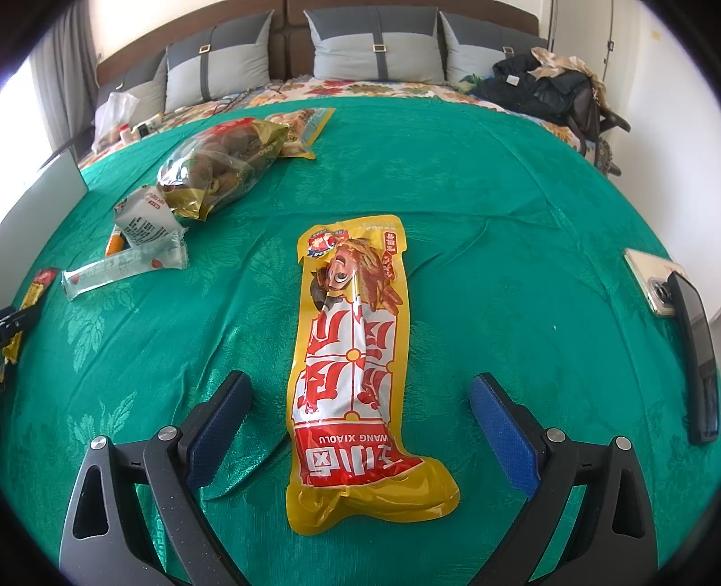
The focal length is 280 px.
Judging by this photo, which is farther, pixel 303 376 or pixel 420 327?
pixel 420 327

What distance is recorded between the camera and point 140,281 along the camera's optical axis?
15.4 cm

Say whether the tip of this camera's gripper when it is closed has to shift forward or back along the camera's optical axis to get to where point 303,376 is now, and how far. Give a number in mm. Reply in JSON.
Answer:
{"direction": "back", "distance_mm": 28}

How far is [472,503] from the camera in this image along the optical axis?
0.082m

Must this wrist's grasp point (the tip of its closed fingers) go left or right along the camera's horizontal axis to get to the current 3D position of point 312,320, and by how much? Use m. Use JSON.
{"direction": "left", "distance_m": 0.021}

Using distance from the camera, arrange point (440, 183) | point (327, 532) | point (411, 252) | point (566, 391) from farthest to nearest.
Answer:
point (440, 183)
point (411, 252)
point (566, 391)
point (327, 532)

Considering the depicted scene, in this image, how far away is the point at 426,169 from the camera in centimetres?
22.6

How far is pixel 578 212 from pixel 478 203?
123 mm

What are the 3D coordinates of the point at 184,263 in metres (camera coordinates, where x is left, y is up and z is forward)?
(0.115, 0.023, 0.159)

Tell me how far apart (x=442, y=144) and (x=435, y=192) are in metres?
0.117

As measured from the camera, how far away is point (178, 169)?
0.157m

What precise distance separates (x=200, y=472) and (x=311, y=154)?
256 millimetres

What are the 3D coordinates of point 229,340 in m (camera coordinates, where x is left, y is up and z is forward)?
(0.064, -0.021, 0.128)

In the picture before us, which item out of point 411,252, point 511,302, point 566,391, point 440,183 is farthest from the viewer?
point 440,183

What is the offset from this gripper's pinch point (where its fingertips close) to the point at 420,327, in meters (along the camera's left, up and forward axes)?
(-0.029, 0.022, 0.002)

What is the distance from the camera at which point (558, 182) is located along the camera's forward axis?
0.234 m

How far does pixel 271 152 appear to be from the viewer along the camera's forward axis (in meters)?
0.212

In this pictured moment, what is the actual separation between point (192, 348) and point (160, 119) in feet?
4.063

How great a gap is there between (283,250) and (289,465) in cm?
12.1

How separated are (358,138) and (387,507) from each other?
0.317m

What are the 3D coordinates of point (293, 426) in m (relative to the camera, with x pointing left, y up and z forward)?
(0.023, -0.047, 0.092)

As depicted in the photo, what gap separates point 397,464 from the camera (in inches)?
3.16

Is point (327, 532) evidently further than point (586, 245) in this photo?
No

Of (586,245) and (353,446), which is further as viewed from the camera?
(586,245)

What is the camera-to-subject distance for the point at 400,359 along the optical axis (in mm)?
109

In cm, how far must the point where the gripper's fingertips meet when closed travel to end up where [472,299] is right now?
7.2

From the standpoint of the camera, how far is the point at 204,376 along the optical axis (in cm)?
11.7
